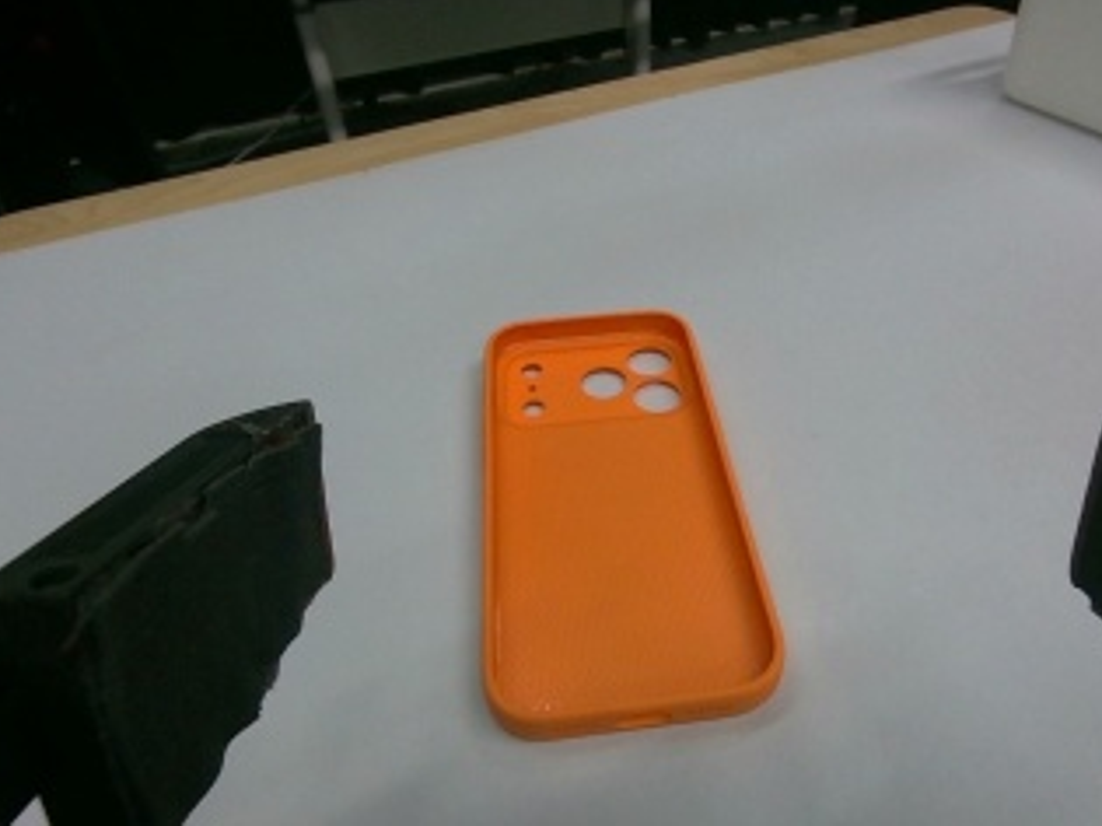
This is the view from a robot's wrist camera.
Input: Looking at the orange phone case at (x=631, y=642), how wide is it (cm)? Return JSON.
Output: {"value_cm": 7.6}
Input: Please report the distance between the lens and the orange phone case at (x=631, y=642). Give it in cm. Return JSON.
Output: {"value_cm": 19.7}
